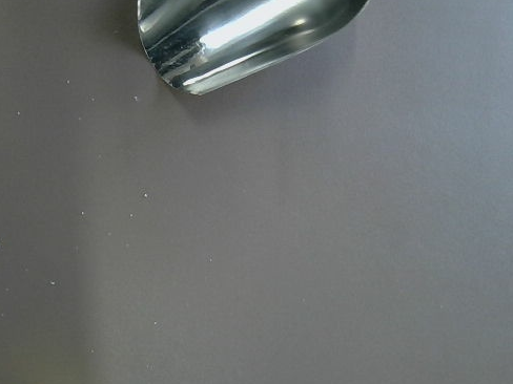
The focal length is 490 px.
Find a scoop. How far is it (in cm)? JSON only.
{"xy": [219, 20], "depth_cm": 29.0}
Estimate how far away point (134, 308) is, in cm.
33.1
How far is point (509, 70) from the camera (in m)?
0.328
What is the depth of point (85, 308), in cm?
32.9
